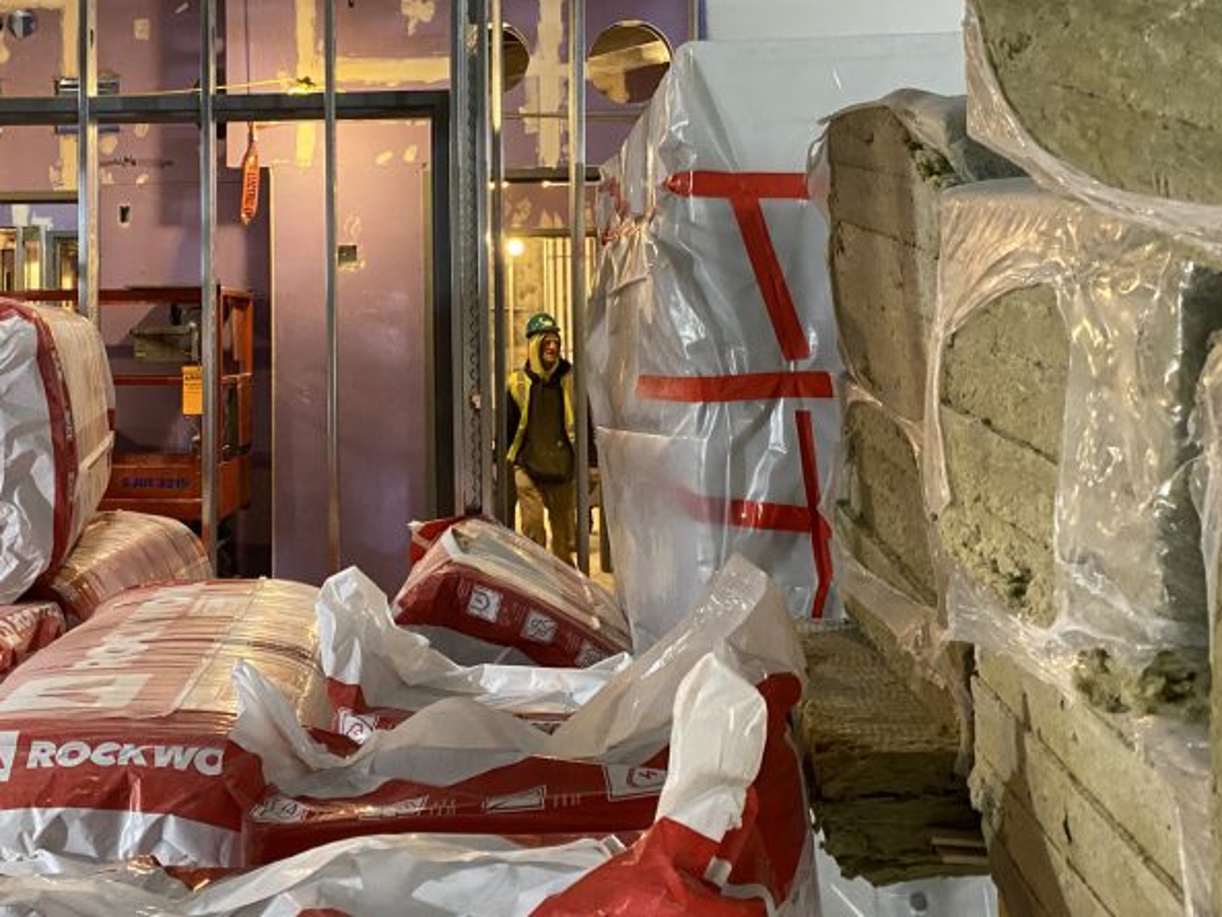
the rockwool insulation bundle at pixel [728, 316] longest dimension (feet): 4
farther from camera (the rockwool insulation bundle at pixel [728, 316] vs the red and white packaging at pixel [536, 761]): rockwool insulation bundle
